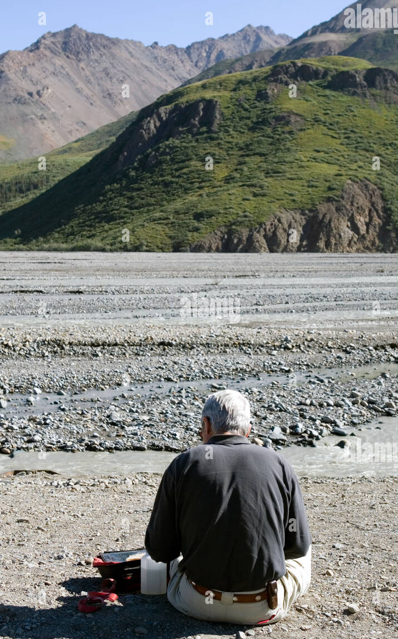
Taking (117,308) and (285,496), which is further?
(117,308)

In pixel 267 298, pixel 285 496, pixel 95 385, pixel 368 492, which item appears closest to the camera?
pixel 285 496

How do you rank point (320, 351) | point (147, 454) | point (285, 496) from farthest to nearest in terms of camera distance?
point (320, 351) → point (147, 454) → point (285, 496)

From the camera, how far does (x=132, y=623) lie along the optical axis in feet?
15.4

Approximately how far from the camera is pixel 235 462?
4270 millimetres

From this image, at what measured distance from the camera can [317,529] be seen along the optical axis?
685 centimetres

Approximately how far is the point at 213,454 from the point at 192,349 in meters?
13.6

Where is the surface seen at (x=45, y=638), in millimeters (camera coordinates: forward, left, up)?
(4432, 937, -1943)

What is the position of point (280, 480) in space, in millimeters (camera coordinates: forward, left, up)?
(4342, -489, -959)

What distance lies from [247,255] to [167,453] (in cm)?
5970

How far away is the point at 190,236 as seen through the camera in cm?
7728

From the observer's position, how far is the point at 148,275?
43.3 metres

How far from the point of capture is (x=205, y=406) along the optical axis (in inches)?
172

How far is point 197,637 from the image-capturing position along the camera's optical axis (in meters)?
4.44

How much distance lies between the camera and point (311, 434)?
1141cm

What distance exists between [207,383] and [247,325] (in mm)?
7270

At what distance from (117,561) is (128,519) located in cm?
190

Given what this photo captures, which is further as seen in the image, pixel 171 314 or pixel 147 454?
pixel 171 314

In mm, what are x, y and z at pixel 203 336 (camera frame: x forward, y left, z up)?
(19339, -118, -450)

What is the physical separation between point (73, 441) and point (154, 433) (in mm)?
1257

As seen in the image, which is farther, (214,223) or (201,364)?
(214,223)

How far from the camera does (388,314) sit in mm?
25040

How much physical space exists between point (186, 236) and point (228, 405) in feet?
242
